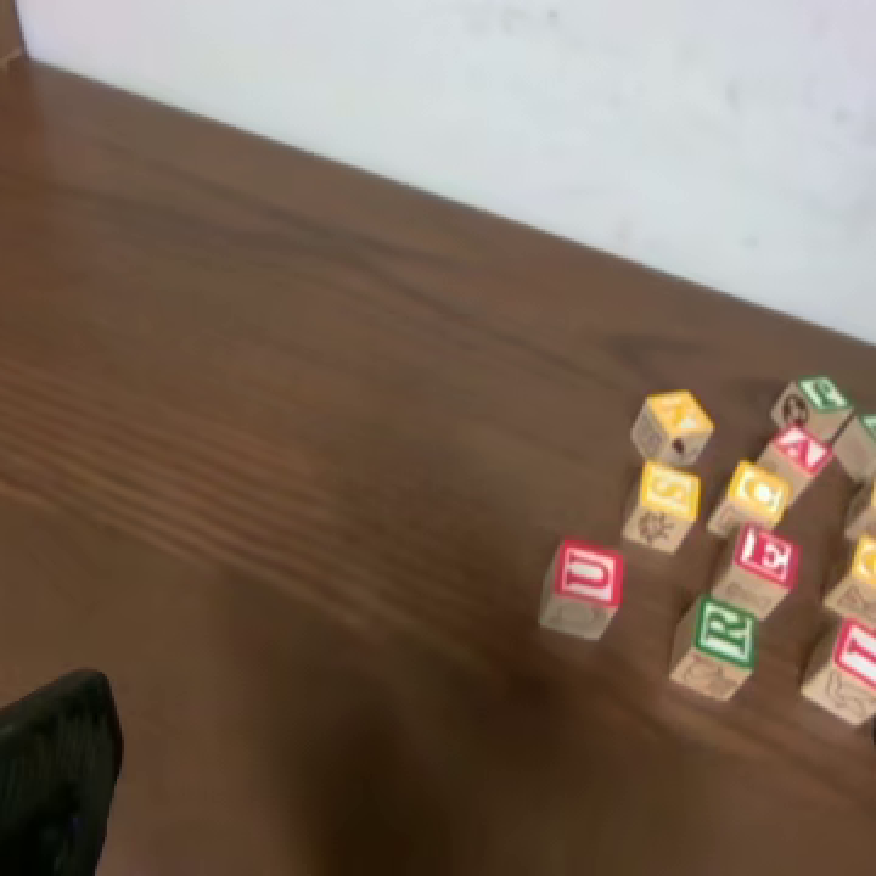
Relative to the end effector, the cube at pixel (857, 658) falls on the right.
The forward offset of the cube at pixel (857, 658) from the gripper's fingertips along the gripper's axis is 8.0 inches.
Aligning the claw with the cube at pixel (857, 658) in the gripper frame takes 6.5 inches to the right and 6.8 inches down.
